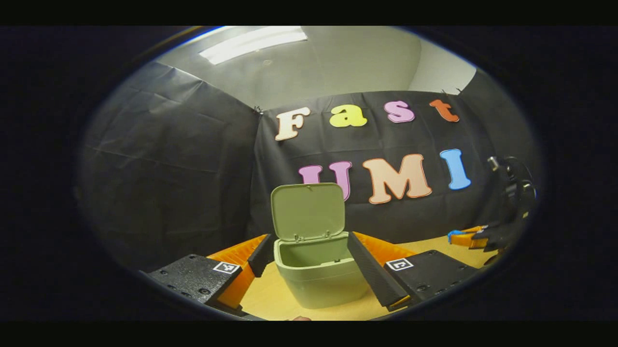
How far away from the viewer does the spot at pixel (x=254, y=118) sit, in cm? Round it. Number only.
111

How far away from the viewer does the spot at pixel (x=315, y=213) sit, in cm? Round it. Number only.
40

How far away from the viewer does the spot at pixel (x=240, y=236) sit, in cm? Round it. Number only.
79

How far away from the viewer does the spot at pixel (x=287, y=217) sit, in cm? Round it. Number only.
38

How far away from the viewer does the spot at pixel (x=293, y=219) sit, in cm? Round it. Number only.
39

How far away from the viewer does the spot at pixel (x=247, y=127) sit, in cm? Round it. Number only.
102

